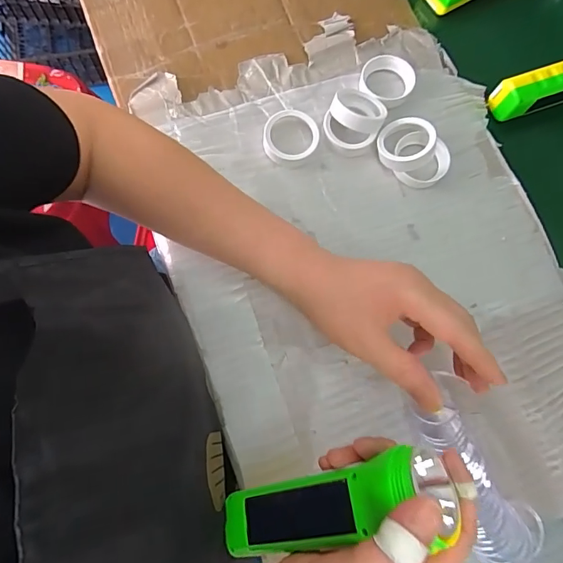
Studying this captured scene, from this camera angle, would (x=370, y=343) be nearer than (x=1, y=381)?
No

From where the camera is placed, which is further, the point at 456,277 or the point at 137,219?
the point at 456,277

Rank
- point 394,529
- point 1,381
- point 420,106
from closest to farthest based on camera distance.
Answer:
point 1,381 → point 394,529 → point 420,106

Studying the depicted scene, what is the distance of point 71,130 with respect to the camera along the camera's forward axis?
0.928 ft

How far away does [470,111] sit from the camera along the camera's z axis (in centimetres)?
41.5

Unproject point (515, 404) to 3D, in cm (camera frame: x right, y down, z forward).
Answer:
(19.2, 10.1, 36.1)

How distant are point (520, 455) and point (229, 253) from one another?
0.927 feet

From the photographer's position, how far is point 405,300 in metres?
0.267

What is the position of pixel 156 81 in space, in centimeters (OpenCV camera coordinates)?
(-12.1, -19.4, 40.4)

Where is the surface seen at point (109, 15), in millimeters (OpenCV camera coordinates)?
(-175, -271, 420)

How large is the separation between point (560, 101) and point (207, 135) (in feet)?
1.127

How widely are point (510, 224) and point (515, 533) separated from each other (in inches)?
9.88

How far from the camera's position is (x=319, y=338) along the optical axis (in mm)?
372

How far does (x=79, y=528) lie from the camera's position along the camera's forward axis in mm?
173

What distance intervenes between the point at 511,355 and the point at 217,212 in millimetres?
272

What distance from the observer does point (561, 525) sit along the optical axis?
0.345 meters

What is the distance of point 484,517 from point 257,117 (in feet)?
1.273

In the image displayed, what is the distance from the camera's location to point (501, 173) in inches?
16.02

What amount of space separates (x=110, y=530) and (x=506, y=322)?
335mm

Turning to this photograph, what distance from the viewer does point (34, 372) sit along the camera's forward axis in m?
0.164

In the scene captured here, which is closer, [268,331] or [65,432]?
[65,432]

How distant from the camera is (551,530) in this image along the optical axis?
344 millimetres

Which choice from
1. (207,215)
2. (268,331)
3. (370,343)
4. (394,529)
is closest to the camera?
(394,529)
